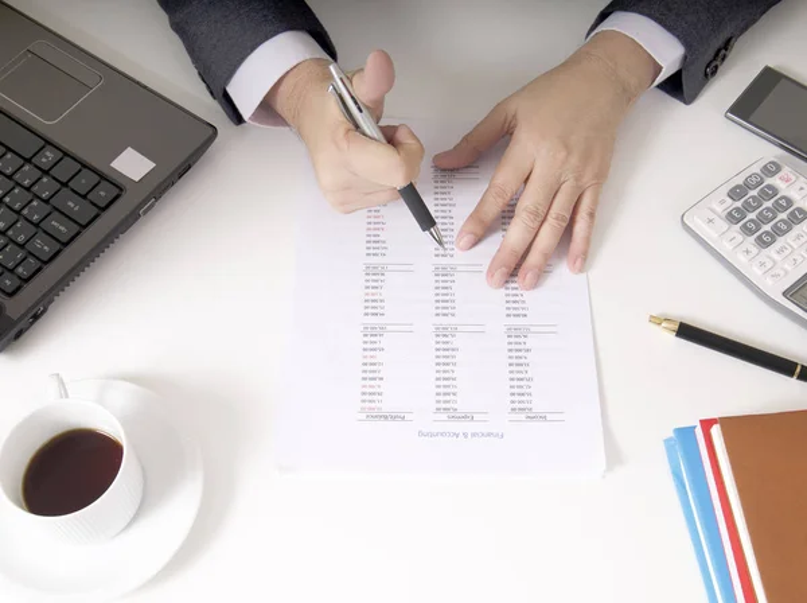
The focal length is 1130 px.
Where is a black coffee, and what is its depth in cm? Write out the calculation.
Location: (71, 471)
Opposite edges: (26, 504), (117, 440)
Span in pixels = √((117 − 26)² + (504 − 440)²) = 111 px
Actual span ≈ 6.6 cm
Depth = focal length × actual span ÷ span in pixels = 1130 × 6.6 ÷ 111 = 67.2 cm
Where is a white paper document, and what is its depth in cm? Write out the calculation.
Location: (432, 346)
Opposite edges: (297, 260), (604, 459)
Span in pixels = √((604 − 297)² + (459 − 260)²) = 366 px
Actual span ≈ 24.1 cm
Depth = focal length × actual span ÷ span in pixels = 1130 × 24.1 ÷ 366 = 74.4 cm
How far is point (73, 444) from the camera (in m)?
0.67
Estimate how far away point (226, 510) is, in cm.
70.1
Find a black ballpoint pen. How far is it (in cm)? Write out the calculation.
Location: (377, 135)
Opposite edges: (328, 67), (444, 248)
Span in pixels = √((444 − 328)² + (248 − 67)²) = 215 px
Actual span ≈ 13.9 cm
Depth = focal length × actual span ÷ span in pixels = 1130 × 13.9 ÷ 215 = 73.1 cm
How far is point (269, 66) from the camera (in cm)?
82.0
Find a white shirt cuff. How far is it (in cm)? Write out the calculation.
Location: (269, 74)
Opposite edges: (240, 112), (304, 31)
Span in pixels = √((304 − 240)² + (112 − 31)²) = 103 px
Actual span ≈ 7.5 cm
Depth = focal length × actual span ÷ span in pixels = 1130 × 7.5 ÷ 103 = 82.3 cm
